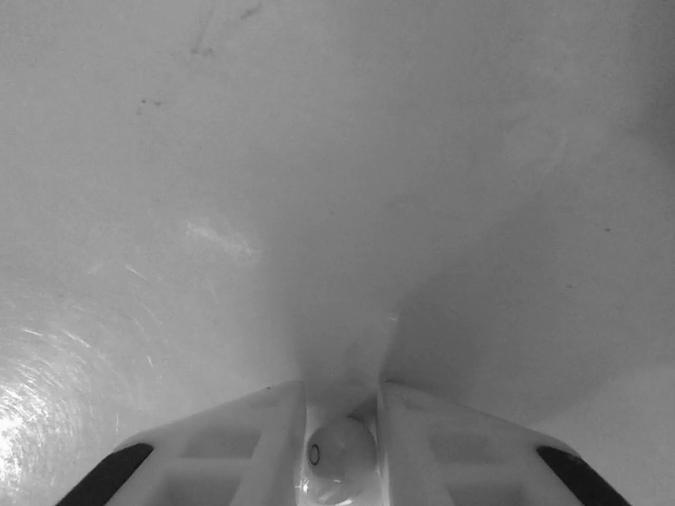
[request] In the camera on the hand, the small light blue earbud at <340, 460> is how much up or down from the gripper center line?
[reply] Moving 0.5 cm down aligns it.
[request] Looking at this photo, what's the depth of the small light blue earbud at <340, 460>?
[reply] Approximately 8.6 cm.
